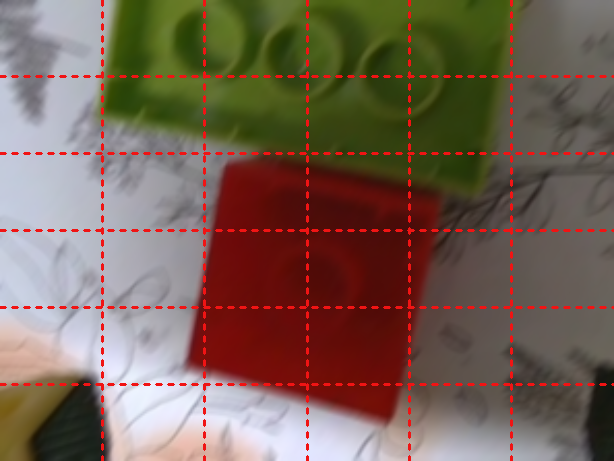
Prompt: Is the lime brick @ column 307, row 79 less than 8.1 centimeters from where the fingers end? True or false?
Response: true

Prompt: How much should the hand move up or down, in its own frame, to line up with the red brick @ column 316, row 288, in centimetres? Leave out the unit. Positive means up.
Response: 0.7

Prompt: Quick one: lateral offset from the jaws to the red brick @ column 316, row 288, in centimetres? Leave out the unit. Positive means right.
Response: -0.4

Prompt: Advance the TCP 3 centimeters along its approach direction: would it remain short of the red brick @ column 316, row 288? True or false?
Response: false

